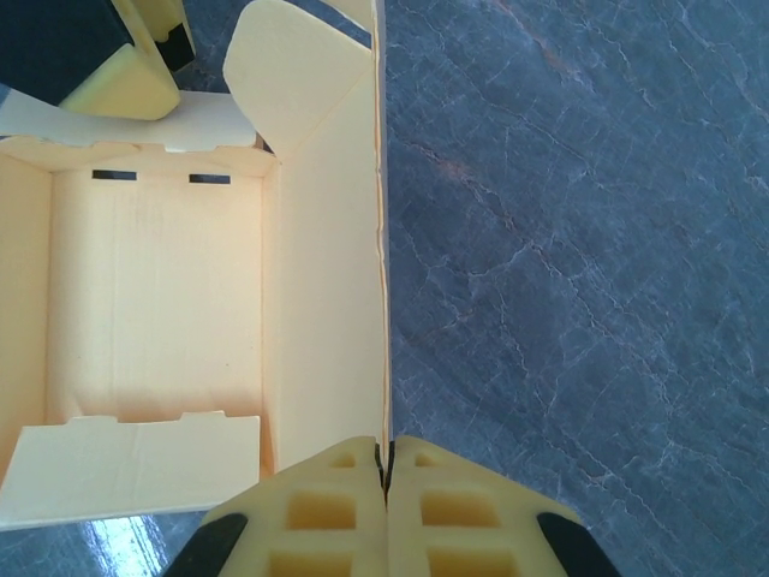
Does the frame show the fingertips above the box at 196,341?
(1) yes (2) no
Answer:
2
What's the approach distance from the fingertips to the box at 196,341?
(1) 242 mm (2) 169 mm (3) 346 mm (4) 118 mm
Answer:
4
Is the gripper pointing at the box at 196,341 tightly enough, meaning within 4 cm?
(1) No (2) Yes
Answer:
1
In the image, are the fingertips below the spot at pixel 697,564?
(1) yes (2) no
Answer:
2
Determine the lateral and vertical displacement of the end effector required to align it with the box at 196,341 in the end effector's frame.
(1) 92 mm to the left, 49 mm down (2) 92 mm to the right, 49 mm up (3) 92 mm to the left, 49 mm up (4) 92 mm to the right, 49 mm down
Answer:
1
